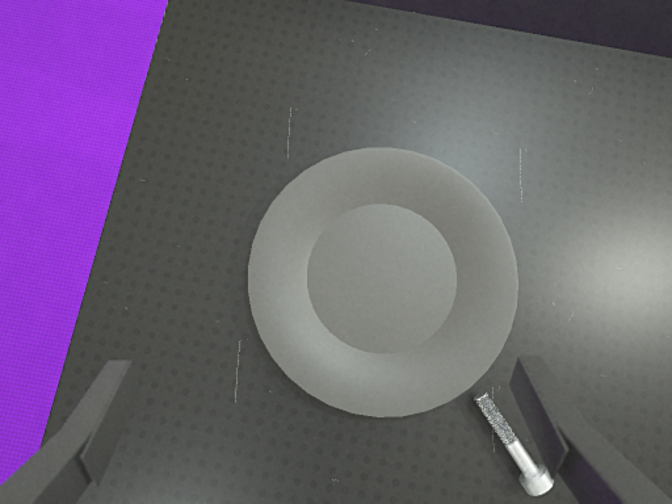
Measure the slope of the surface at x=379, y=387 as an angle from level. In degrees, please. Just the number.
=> 11
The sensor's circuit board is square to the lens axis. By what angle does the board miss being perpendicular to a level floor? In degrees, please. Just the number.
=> 80
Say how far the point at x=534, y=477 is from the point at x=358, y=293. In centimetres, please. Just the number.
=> 19.3
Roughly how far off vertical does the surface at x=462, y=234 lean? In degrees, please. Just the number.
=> 72
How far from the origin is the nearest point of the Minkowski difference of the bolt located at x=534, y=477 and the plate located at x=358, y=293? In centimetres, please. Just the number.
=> 1.0
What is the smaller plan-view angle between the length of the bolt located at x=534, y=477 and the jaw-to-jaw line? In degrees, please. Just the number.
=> 58
